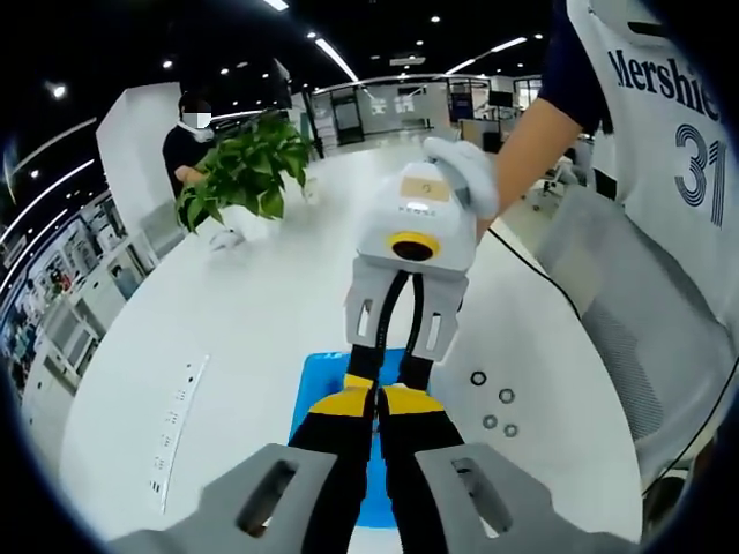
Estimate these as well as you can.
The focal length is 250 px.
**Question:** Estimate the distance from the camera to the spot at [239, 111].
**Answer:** 407.0 cm.

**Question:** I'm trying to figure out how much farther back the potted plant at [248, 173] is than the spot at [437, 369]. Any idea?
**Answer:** 20.7 cm.

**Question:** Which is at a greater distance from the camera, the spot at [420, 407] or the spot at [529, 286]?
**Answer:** The spot at [529, 286].

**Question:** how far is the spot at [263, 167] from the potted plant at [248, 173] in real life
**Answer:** 6.1 cm.

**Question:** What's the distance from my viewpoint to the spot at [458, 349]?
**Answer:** 27.3 cm.

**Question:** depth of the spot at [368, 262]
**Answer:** 17.3 cm.

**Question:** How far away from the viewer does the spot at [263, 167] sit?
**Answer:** 43.5 cm.

